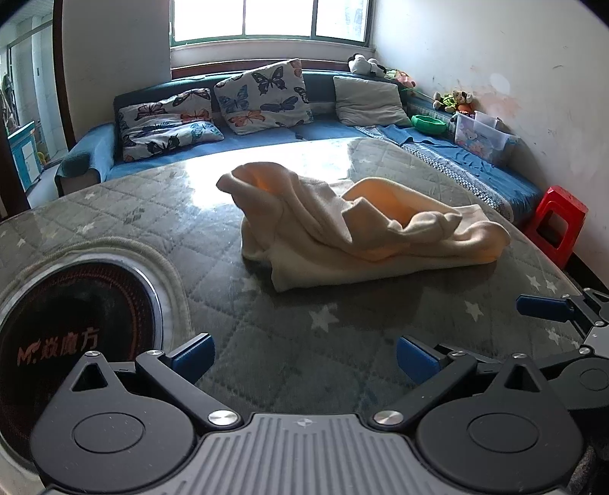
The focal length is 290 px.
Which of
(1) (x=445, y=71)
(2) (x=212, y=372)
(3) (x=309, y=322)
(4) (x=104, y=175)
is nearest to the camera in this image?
(2) (x=212, y=372)

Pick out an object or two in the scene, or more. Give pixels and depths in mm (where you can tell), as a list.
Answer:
- grey quilted star-pattern table cover (289,334): 212 mm
- red plastic stool (555,224)
- crumpled cream-coloured garment (358,229): 222 mm
- round black cooktop (71,334): 183 mm

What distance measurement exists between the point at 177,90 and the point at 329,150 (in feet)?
5.092

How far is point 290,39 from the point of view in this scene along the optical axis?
2161 mm

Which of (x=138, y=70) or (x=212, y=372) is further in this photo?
(x=138, y=70)

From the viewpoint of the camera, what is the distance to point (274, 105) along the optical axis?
5.598 feet

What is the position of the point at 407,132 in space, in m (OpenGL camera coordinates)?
(0.716, 0.814, -1.789)

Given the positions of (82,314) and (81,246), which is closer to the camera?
(82,314)

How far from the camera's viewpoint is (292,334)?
0.696ft

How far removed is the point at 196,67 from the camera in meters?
1.758

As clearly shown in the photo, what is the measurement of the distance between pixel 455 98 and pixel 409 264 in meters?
2.213

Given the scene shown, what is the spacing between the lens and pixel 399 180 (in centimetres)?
42.7

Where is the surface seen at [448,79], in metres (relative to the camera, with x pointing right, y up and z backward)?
(1.199, 1.439, -1.863)

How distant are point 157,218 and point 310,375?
0.852ft

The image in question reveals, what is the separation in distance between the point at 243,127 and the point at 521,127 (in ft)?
6.237

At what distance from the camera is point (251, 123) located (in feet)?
5.370

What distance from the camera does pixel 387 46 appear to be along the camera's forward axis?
231.8cm

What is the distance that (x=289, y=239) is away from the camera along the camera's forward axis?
0.262 m
